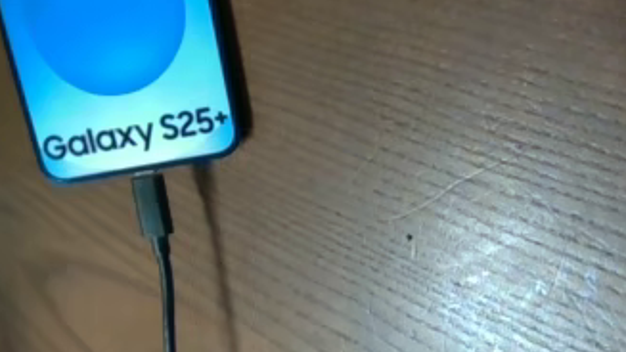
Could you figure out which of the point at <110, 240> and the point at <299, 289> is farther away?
My answer is the point at <110, 240>.

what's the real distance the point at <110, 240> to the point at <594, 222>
Approximately 20.5 cm.

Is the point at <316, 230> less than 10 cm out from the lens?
no

